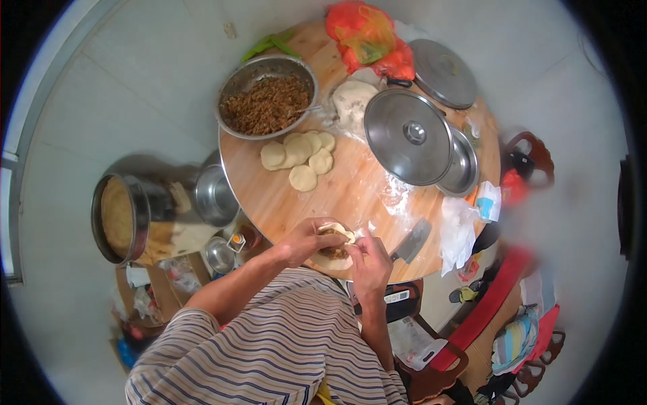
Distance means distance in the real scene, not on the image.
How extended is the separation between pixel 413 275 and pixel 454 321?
49.54 inches

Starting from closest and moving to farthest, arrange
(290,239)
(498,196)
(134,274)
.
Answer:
(290,239) < (498,196) < (134,274)

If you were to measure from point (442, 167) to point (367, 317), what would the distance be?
1.934 feet

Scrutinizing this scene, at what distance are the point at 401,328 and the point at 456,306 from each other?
924 mm

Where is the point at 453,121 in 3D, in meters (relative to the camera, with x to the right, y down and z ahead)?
(0.629, -0.391, 0.745)

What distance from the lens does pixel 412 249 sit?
69.7 cm

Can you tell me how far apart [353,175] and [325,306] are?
0.46 meters

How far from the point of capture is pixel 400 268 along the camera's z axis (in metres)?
0.70

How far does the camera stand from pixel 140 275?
1025 millimetres

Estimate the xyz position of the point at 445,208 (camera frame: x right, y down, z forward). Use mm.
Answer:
(494, 7, 688)

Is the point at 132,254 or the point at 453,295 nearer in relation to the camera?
the point at 132,254

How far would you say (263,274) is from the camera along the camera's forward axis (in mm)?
350

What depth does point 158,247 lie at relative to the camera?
702mm

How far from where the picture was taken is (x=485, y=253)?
1261 mm

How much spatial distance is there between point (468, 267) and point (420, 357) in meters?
0.76

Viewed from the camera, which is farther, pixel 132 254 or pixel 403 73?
pixel 403 73

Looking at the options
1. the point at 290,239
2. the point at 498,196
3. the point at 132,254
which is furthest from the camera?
the point at 498,196

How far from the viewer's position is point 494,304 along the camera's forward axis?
1.05m

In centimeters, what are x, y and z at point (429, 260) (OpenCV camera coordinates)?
(44.1, 20.9, 70.7)

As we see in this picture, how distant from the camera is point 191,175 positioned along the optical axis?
3.603 ft

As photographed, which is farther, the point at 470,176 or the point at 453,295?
the point at 453,295

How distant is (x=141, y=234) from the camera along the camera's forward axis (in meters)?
0.60

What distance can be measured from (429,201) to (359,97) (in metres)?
0.47
